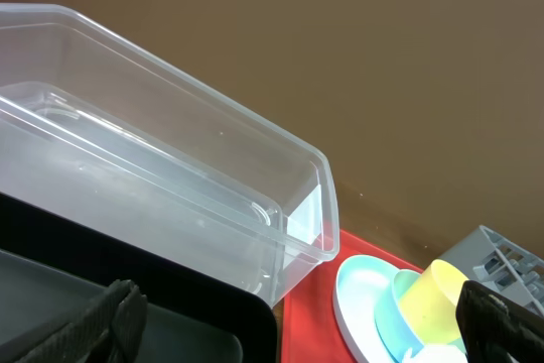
> Which of left or right would make the claim 'the yellow cup @ (429, 298) isn't on the gripper's ___' a lie, judging by the camera view?
Right.
> If the robot grabbed at the view's centre and missed the black tray @ (51, 261), which way should the next attempt move, left or right?
Left.
